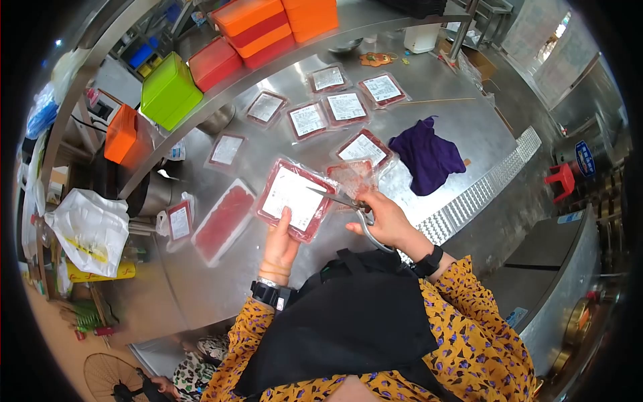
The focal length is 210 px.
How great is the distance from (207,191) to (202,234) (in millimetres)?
155

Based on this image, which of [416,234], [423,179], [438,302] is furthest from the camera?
[423,179]

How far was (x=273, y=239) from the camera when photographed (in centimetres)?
40.1

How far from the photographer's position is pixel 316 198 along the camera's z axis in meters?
0.40

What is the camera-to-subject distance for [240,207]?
0.58 metres

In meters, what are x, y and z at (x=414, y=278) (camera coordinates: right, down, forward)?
(0.178, 0.150, 0.363)

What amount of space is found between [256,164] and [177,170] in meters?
0.40

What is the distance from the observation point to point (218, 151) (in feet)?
2.12

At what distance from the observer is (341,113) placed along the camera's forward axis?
59.9cm

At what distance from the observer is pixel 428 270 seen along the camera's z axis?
335 mm

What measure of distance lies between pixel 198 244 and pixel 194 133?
0.46m

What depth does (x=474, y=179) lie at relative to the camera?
54.6cm

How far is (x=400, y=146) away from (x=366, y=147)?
0.10 meters

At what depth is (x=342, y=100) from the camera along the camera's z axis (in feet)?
1.99

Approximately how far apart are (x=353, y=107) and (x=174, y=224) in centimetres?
76.8

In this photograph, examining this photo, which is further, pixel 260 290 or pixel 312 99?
pixel 312 99

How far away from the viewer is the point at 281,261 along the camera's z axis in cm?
39.5

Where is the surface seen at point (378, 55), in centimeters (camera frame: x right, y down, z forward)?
(21.7, -60.3, 65.8)

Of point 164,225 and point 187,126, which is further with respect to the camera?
point 164,225

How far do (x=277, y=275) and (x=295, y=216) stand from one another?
4.89 inches

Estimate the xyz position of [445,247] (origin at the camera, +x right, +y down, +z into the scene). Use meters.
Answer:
(0.887, 0.325, 1.300)

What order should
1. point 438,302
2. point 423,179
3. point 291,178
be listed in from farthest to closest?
1. point 423,179
2. point 291,178
3. point 438,302

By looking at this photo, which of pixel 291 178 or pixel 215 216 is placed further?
pixel 215 216
